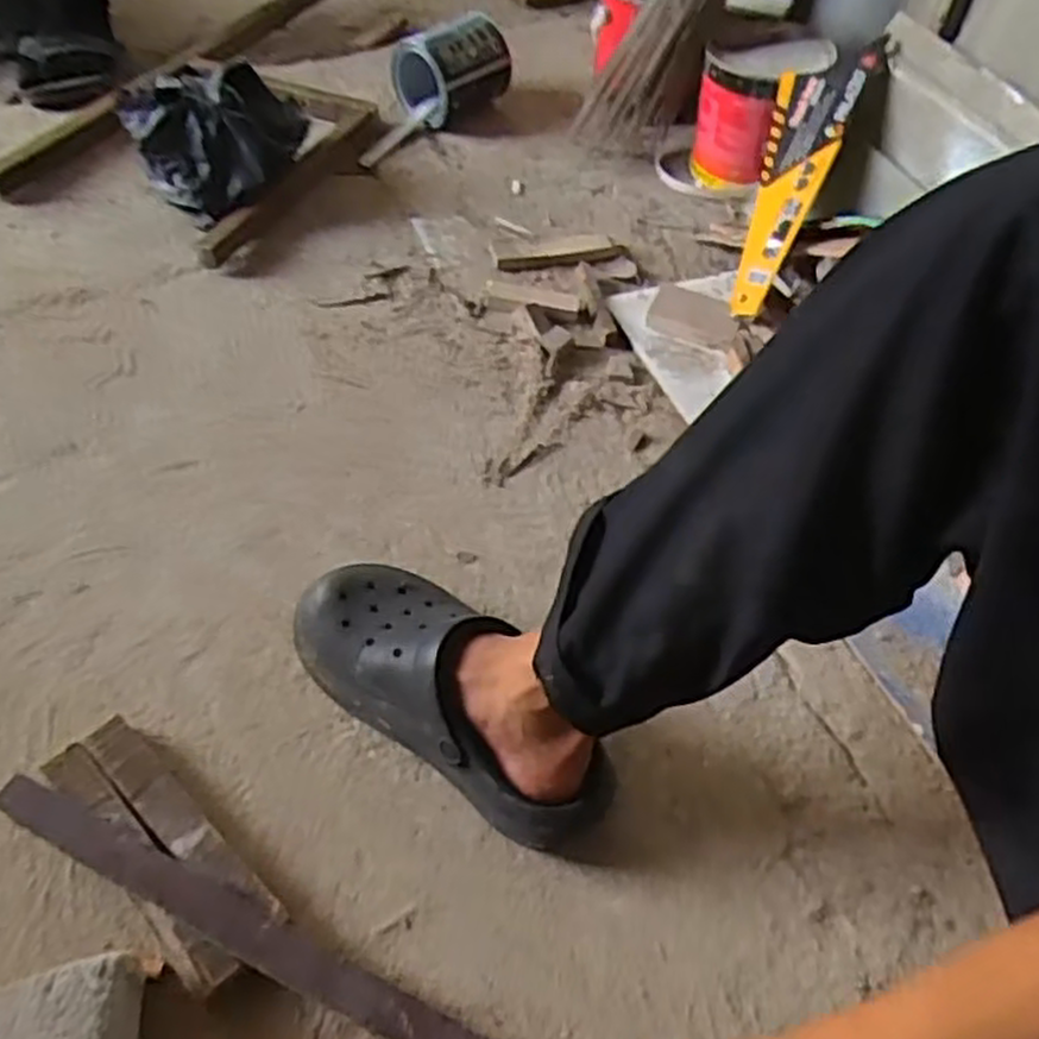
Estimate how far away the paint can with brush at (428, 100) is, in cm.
122.3
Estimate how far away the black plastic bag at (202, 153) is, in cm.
107.1
